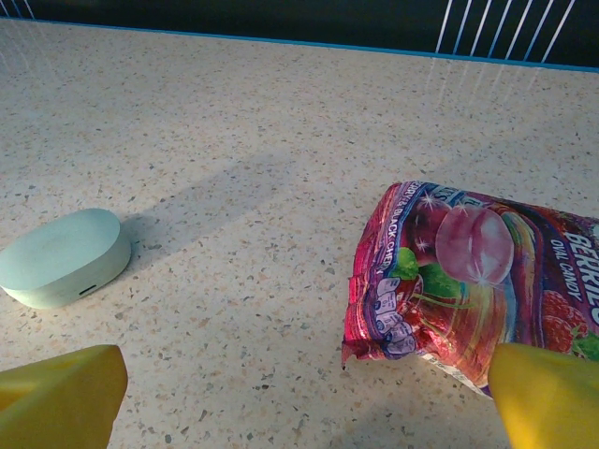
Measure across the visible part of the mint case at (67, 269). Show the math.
Real size ≈ 4.3 cm
Edge pixels: (45, 223), (81, 296)
Size in pixels = √((81 - 45)² + (296 - 223)²) = 81 px
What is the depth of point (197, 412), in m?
0.154
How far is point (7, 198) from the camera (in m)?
0.237
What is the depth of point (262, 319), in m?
0.182
